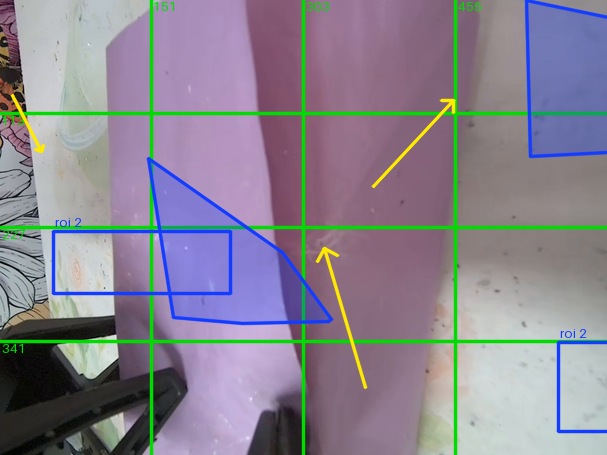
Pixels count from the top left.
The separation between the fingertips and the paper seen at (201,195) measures 0.071 m.
